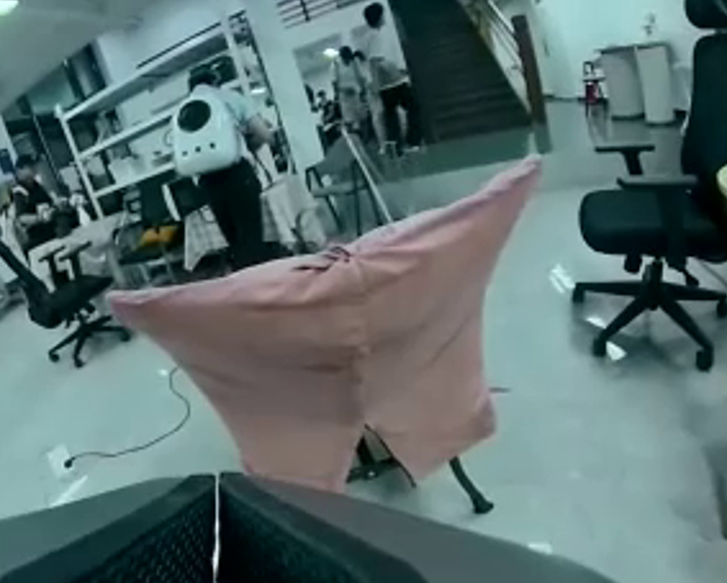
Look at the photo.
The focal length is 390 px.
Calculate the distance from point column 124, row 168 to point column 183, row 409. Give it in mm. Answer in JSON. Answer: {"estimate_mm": 2905}
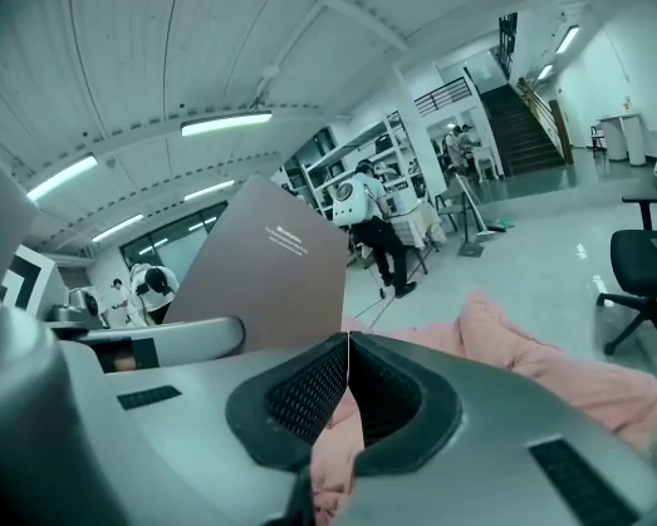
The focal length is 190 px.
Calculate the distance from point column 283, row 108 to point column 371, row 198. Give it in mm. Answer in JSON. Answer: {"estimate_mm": 2420}
